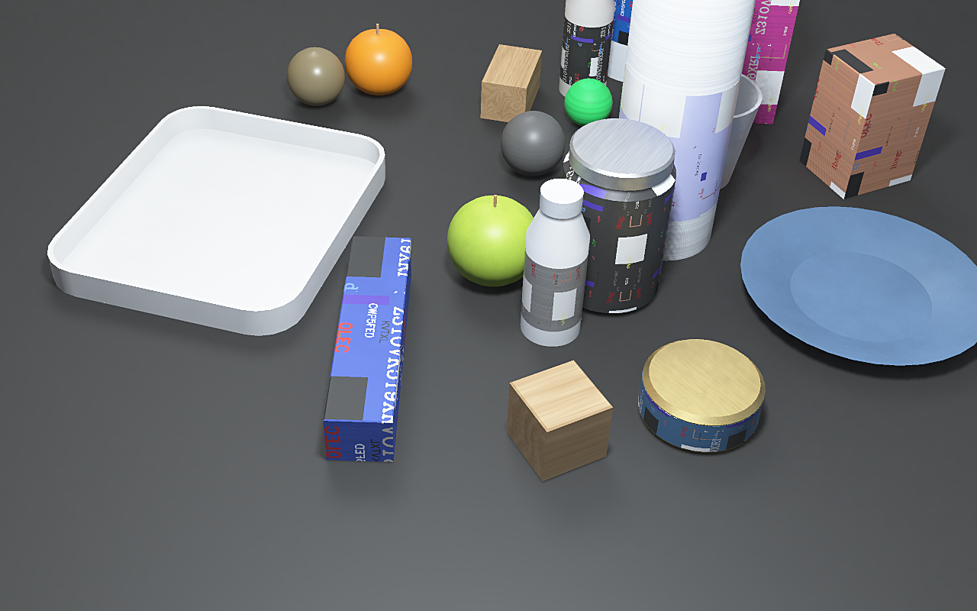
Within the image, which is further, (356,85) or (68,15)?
(68,15)

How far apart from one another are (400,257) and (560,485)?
225 mm

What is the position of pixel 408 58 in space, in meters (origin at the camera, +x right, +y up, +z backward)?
(-0.075, 0.233, -1.152)

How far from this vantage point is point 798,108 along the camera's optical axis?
1.18 meters

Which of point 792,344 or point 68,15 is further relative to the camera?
point 68,15

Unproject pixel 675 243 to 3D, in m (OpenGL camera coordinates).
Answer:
(0.151, 0.050, -0.985)

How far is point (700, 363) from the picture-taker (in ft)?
2.80

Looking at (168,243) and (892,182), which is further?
(892,182)

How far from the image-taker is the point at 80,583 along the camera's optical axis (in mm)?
739

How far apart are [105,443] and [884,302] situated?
0.59 m

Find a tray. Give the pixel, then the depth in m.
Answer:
[221, 220], 1.013 m

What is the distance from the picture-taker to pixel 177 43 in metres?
1.24

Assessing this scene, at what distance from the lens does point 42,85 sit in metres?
1.17

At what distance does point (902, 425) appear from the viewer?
2.829ft

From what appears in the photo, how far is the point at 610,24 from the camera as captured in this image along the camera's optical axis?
1135mm

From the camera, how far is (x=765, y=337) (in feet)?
3.04

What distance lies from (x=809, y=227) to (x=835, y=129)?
0.10 meters

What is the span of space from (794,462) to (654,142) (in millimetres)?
249
